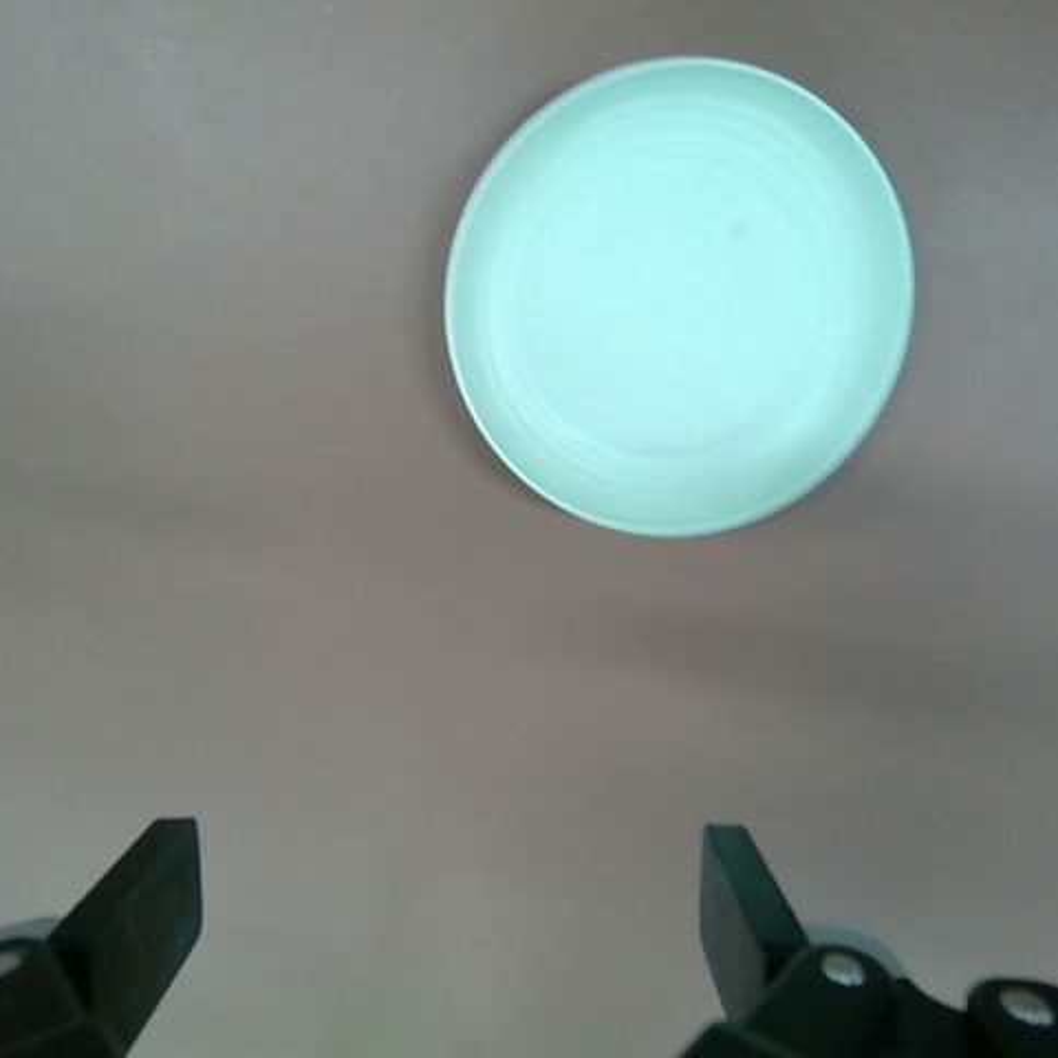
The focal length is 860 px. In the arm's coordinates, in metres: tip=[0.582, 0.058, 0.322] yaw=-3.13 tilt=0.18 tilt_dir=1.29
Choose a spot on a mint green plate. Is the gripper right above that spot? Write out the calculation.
Mint green plate: pixel (682, 285)
Spot straight below the gripper: (518, 478)
Gap right in the picture ~ 0.083 m
Gap up in the picture ~ 0.101 m
Picture right, in the arm's axes = (cos(yaw), sin(yaw)) = (cos(-3.13), sin(-3.13)) = (-1.000, -0.012)
Picture up, in the arm's axes = (-sin(yaw), cos(yaw)) = (0.012, -1.000)
Move = gap right * picture right + gap up * picture up = 0.083 * (-1.000, -0.012) + 0.101 * (0.012, -1.000) = (-0.082, -0.102) m
Target = tip + move = (0.582, 0.058) + (-0.082, -0.102) = (0.500, -0.044) m
Distance to move = sqrt((-0.082)**2 + (-0.102)**2) = 0.131 m
Lined up (within 0.02 m)? 0.131 >= 0.02, so no
